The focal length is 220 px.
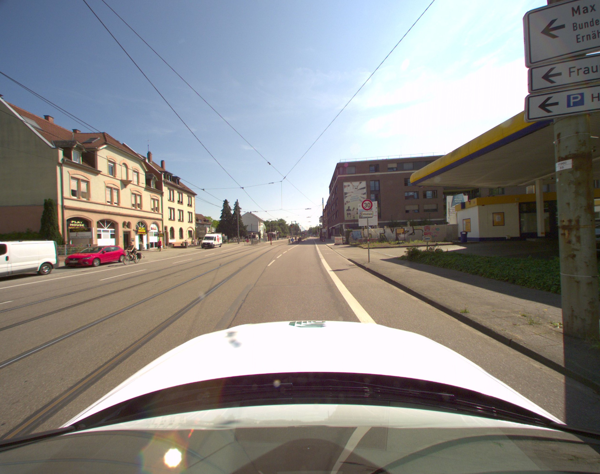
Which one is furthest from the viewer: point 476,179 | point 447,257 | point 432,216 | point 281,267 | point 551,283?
point 432,216

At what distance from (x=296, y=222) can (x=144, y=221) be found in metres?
26.2

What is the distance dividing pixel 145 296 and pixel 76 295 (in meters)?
2.52

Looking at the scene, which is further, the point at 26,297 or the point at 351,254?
the point at 351,254

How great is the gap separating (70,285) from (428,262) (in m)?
14.6

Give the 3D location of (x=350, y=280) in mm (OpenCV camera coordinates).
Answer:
(1592, 1536, 7746)

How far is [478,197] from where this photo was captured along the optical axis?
58.8ft

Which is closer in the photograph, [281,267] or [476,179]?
[281,267]

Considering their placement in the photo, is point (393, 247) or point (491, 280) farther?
point (393, 247)

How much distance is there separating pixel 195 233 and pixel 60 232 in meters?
28.0

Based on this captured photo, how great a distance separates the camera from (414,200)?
48238 mm

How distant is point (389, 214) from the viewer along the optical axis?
160 ft

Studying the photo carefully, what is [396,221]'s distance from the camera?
4833cm

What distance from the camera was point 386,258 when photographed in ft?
46.5

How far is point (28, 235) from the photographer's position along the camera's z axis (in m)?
20.4

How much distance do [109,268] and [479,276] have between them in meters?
20.1

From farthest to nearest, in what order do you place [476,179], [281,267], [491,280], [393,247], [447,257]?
[393,247] > [476,179] > [281,267] > [447,257] > [491,280]

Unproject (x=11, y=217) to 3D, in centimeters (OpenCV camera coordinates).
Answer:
(-2707, -162, 2078)

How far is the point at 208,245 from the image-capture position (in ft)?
126

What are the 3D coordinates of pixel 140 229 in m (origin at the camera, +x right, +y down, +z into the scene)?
(-23.24, -0.93, 31.79)

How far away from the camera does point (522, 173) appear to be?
14.7 meters

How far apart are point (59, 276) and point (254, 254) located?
1230 cm

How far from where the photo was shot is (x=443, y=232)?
23.2 metres
